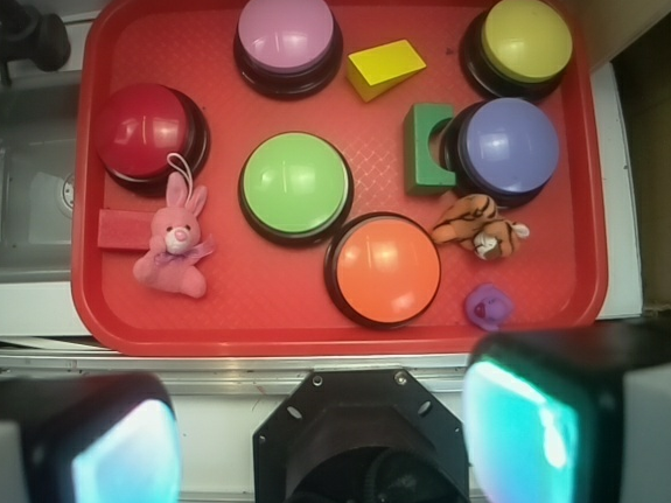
> Give a pixel on the pink bunny, and its distance along the optical axis in centimeters.
(x=170, y=251), 27.7cm
> Compute the norm of the vector from the spot at (x=460, y=334) to the spot at (x=162, y=287). I need it in centimeters.
Just about 22.7cm.
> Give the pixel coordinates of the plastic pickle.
I don't see any plastic pickle in this image.
> Give a pixel on the red tray, and its distance along the optical axis in centimeters.
(x=251, y=293), 29.5cm
